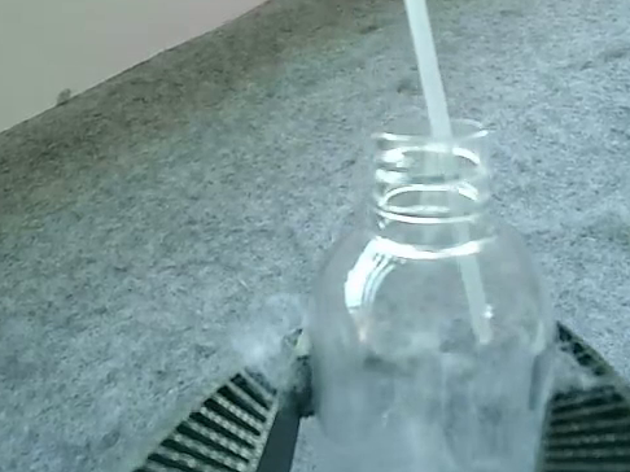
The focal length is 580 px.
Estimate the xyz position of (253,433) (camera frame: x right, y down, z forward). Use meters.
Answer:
(-0.011, 0.034, 0.100)

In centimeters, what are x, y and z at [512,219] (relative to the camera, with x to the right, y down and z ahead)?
(10.1, -0.8, 29.7)

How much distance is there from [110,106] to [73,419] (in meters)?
0.267

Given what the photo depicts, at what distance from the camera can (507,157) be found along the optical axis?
13.26 inches

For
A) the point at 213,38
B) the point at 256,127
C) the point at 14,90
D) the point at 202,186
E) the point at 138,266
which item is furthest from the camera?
the point at 213,38

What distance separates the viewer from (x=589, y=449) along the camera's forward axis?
90 millimetres

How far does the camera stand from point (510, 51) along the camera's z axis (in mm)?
431

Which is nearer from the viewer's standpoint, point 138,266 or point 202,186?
point 138,266

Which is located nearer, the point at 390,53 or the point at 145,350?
the point at 145,350

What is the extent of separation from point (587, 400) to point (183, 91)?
1.317 feet

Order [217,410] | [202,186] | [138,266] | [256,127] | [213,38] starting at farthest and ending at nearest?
[213,38], [256,127], [202,186], [138,266], [217,410]

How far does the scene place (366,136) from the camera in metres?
0.373

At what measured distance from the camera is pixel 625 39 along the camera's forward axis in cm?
42.2

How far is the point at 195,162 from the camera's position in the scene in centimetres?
37.6

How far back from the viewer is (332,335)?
11.8 centimetres

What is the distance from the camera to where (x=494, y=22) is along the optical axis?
0.469m

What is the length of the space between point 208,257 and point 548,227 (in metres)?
0.174

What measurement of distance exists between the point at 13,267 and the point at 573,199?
0.301 m

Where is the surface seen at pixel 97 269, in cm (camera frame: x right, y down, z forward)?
(-11.5, 1.8, 31.3)

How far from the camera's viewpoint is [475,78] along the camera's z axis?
409mm

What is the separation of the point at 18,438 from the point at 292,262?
0.461 ft

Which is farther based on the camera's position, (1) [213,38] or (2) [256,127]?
(1) [213,38]

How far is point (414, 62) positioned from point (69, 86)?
10.46 inches
